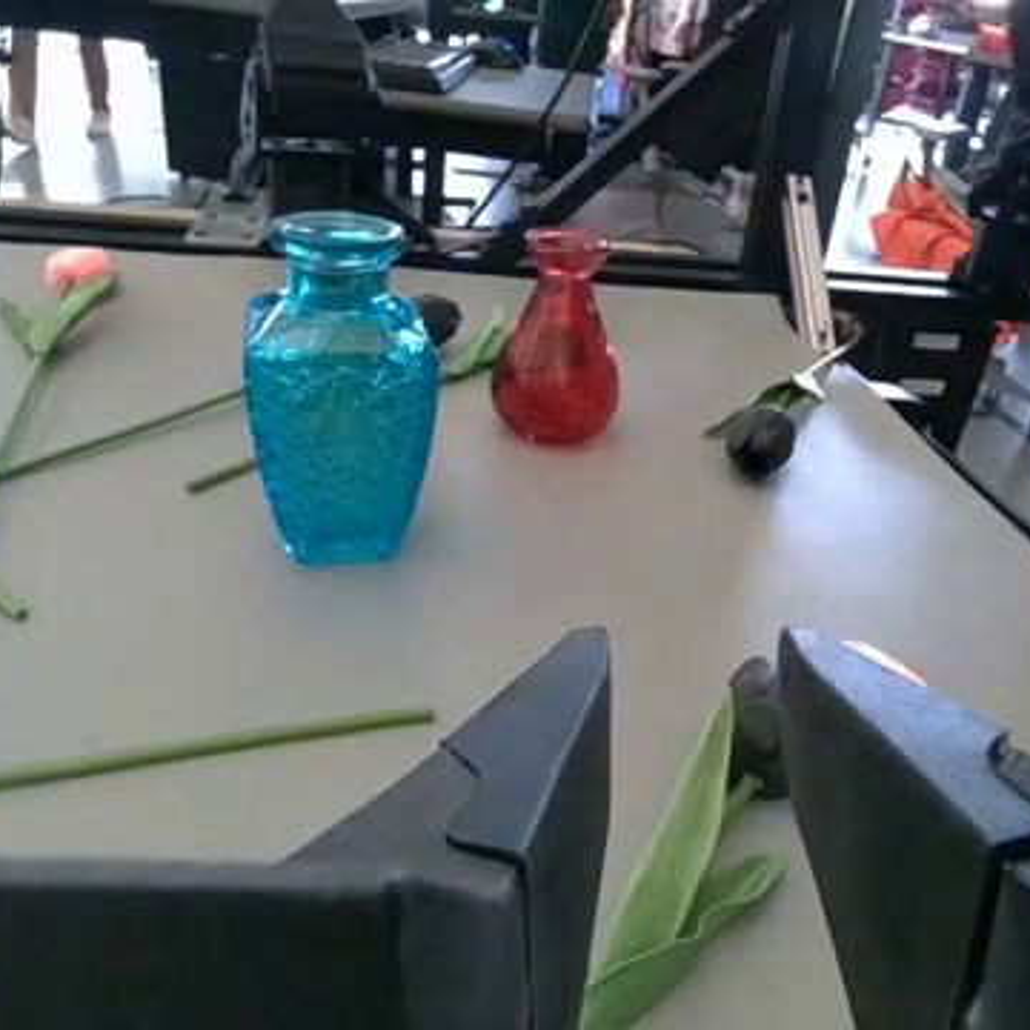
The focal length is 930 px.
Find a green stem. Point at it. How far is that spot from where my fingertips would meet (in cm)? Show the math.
Where the fingertips would meet: at (699, 686), depth ≈ 11.0 cm
Green stem: at (679, 862), depth ≈ 24.5 cm
Ahead = object depth − fingertip depth = 24.5 − 11.0 = 13.5 cm
Right of the fingertips ≈ 0.7 cm
Down from the fingertips ≈ 7.0 cm
Straight-line distance = √(ahead² + right² + down²) = √(13.5² + 0.7² + 7.0²) = 15.2 cm
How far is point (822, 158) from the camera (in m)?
0.834
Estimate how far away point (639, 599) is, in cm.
37.9
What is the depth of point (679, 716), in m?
0.321
